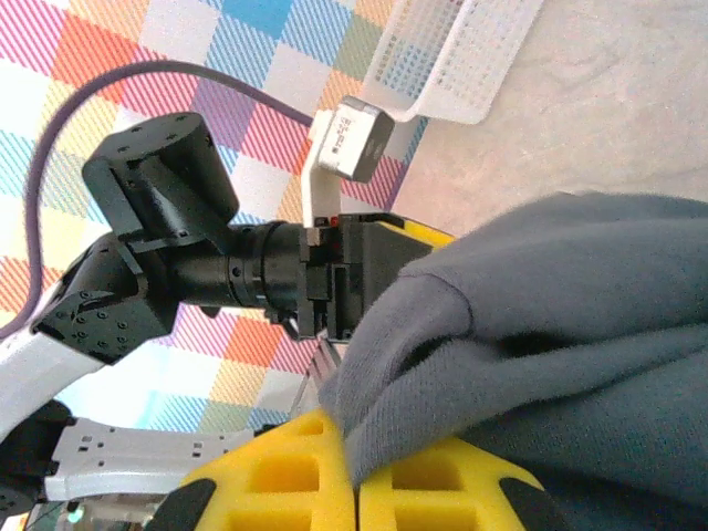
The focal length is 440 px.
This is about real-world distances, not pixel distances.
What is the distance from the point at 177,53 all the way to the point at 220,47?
0.198ft

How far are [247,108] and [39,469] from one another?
20.19 inches

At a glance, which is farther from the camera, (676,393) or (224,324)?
(224,324)

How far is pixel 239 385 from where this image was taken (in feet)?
2.591

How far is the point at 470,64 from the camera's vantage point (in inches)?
18.79

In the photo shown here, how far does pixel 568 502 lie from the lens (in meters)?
0.081

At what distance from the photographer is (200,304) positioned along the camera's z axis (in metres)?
0.288

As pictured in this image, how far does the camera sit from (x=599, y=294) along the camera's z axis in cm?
7.8

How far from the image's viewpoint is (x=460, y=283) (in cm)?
7.8

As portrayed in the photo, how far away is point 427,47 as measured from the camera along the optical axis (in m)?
0.678

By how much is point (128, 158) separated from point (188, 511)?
204 mm

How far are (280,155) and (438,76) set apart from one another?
1.001 ft

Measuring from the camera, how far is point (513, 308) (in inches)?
3.04

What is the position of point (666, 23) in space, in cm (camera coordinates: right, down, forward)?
(25.4, -19.5, 34.6)

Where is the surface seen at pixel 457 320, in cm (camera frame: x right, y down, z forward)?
(1.9, 0.9, 7.5)

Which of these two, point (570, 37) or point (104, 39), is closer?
point (570, 37)

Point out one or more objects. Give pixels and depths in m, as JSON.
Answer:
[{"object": "t-shirt", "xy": [553, 333], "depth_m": 0.078}, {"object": "basket", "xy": [454, 56], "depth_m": 0.459}]

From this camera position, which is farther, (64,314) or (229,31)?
(229,31)
